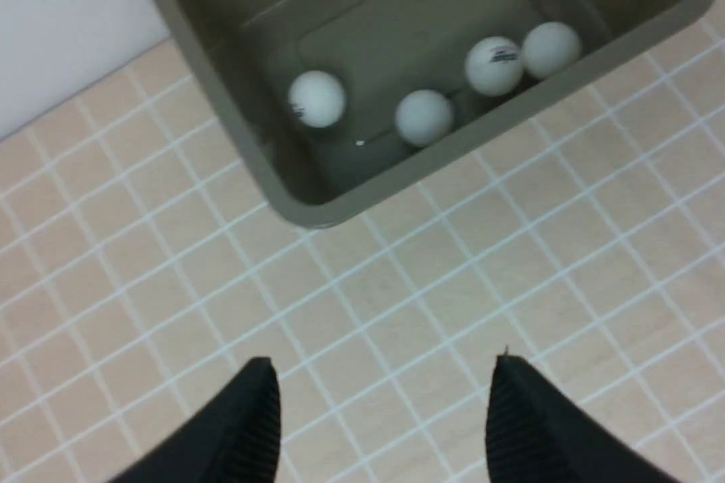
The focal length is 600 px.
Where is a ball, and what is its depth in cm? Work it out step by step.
Location: (317, 96)
Endpoints: (304, 72), (331, 125)
Size in the image = √((331 - 304)² + (125 - 72)²) = 59 px
True size ≈ 4.0 cm
Depth = focal length · true size / size in the image = 600 · 4.0 / 59 = 40.7 cm
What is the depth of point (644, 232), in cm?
41.9
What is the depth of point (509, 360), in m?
0.113
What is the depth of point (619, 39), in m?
0.348
